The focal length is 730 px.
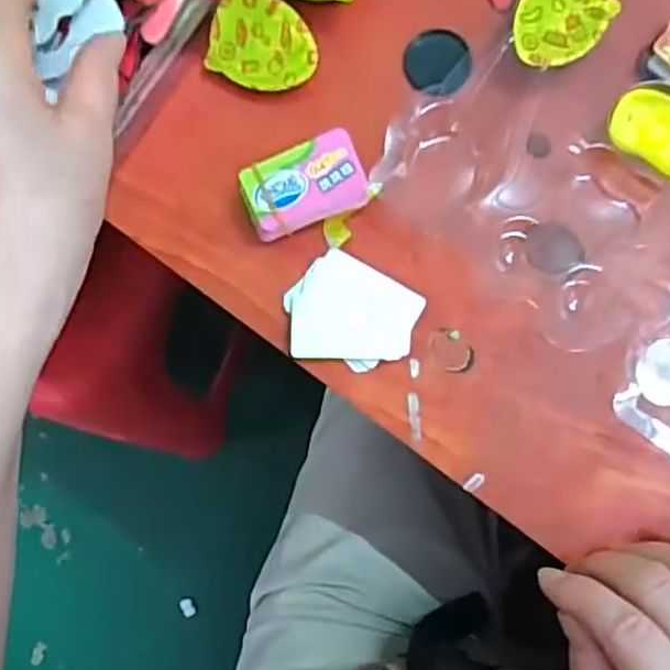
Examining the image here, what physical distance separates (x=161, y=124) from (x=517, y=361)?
0.686 ft

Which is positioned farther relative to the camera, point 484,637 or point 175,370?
point 175,370

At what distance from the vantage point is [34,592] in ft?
3.296

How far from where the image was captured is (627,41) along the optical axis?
1.193 feet

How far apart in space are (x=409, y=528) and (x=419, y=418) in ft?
0.567

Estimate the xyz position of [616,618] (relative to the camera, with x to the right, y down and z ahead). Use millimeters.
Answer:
(108, 108, 264)

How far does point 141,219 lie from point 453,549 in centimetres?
29.9

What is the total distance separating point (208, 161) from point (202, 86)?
34 millimetres

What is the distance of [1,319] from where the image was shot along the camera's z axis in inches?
10.62

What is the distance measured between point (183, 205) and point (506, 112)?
0.163 m

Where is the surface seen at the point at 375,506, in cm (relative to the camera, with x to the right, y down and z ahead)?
(2.9, 12.1, 50.0)

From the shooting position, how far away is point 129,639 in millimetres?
1023

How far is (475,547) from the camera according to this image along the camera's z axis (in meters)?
0.507

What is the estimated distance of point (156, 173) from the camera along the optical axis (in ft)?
1.249

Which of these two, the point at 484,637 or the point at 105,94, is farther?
the point at 484,637

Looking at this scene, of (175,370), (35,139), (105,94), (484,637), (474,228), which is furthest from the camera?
(175,370)

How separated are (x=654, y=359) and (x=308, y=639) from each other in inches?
10.81

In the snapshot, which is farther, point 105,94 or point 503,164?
point 503,164

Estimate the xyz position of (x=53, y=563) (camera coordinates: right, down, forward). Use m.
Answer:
(-0.396, 0.324, 1.009)

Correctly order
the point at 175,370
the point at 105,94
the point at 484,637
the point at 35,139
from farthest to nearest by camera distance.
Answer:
1. the point at 175,370
2. the point at 484,637
3. the point at 105,94
4. the point at 35,139

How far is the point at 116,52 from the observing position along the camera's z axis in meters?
0.339

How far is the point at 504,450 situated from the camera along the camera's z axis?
34.4 centimetres

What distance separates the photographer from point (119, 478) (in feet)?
3.461
